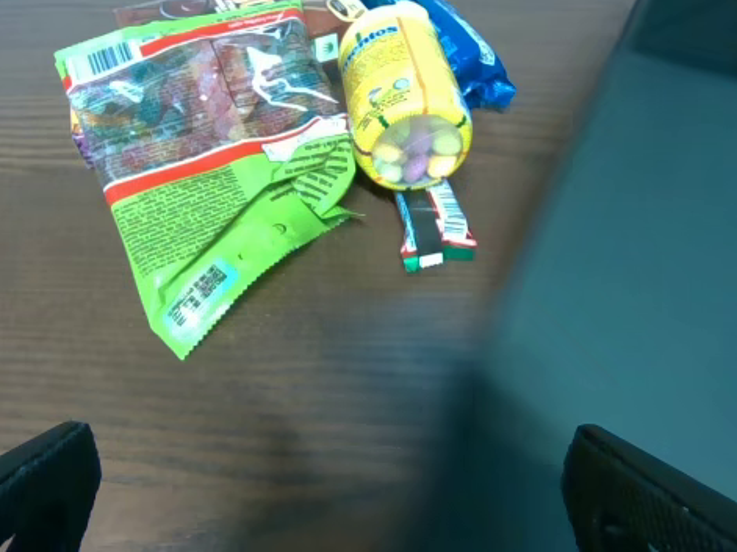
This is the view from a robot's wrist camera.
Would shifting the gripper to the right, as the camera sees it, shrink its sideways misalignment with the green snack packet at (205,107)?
no
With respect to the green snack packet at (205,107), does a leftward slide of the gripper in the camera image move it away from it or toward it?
toward it
